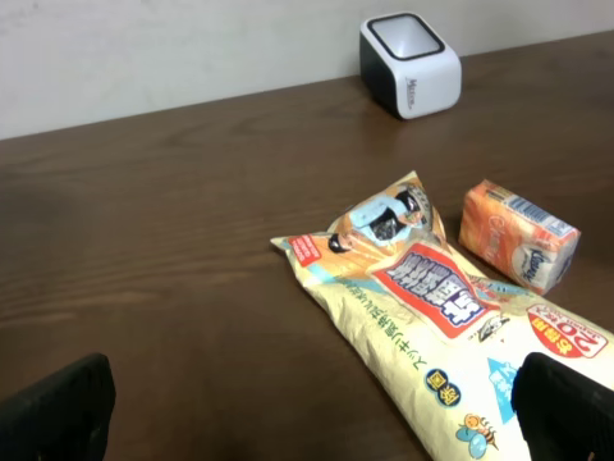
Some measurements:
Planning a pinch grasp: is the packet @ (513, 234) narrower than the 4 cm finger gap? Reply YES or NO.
NO
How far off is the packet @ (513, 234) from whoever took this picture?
Maybe 276 mm.
